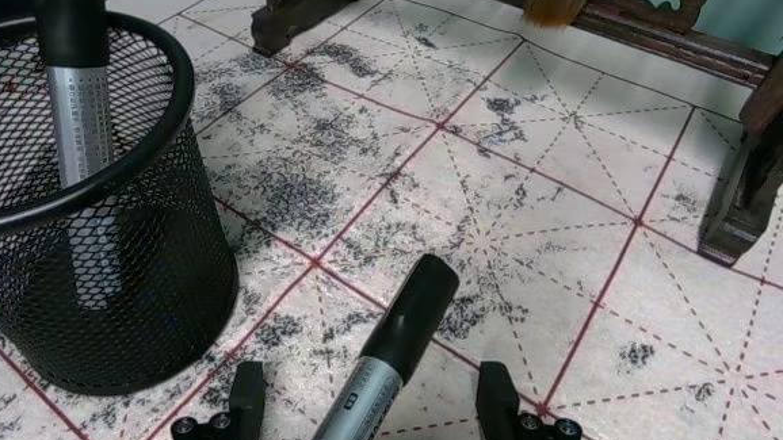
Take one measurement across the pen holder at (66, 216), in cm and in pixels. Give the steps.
Actual size ≈ 12.6 cm
Edge pixels: (24, 21), (106, 394)
Size in the image = √((106 - 24)² + (394 - 21)²) = 382 px
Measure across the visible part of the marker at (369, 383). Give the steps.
Actual size ≈ 1.6 cm
Edge pixels: (352, 373), (395, 398)
Size in the image = √((395 - 352)² + (398 - 373)²) = 50 px
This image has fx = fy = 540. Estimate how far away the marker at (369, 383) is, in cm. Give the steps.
Distance from the camera = focal length × actual size / size in the image = 540 × 1.6 / 50 = 17.3 cm
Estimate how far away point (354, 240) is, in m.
0.228
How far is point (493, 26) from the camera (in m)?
0.333
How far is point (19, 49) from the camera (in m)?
0.180
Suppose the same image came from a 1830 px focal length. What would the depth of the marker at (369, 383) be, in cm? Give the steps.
Distance from the camera = focal length × actual size / size in the image = 1830 × 1.6 / 50 = 58.6 cm
